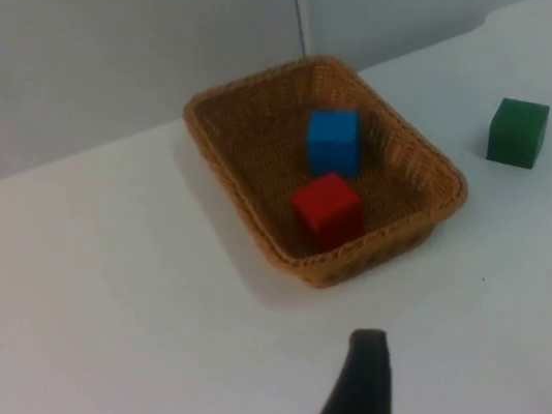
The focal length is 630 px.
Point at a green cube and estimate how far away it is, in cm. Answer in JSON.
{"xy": [518, 126], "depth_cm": 64.7}
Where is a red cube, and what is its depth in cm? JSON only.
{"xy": [327, 207], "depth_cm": 56.9}
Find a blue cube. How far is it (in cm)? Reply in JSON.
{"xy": [332, 142], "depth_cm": 63.6}
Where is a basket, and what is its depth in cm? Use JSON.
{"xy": [246, 124], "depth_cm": 73.3}
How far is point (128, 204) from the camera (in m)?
0.687
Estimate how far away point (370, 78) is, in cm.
82.2
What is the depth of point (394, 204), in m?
0.636
